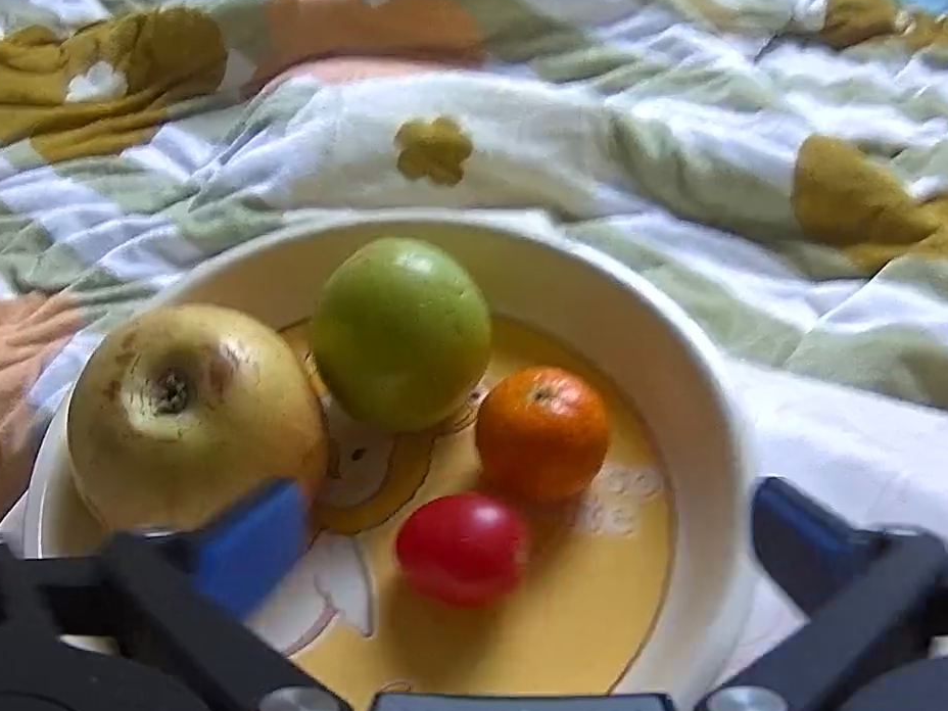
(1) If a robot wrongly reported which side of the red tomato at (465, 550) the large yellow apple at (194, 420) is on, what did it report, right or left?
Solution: right
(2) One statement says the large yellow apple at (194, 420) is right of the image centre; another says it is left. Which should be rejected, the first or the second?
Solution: the first
